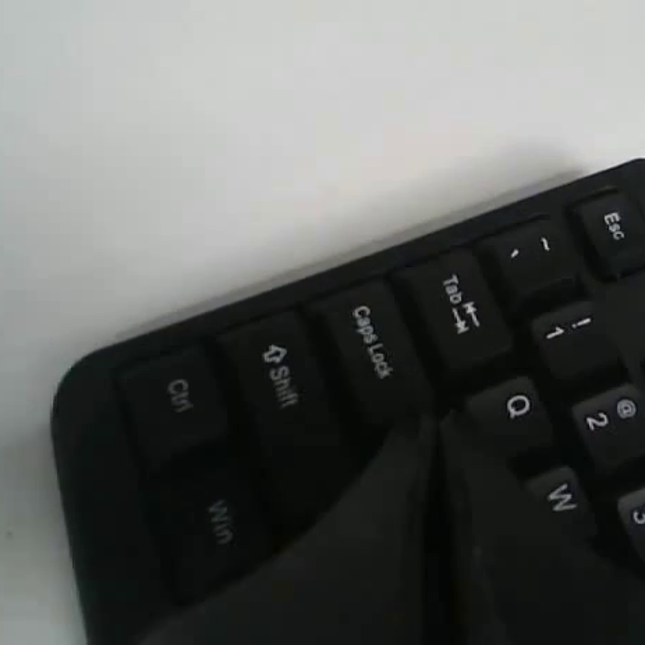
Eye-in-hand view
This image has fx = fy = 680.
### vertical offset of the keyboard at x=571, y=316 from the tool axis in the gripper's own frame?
up 0.023 meters

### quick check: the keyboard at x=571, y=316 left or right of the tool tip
right

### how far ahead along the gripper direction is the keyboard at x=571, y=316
0.029 meters

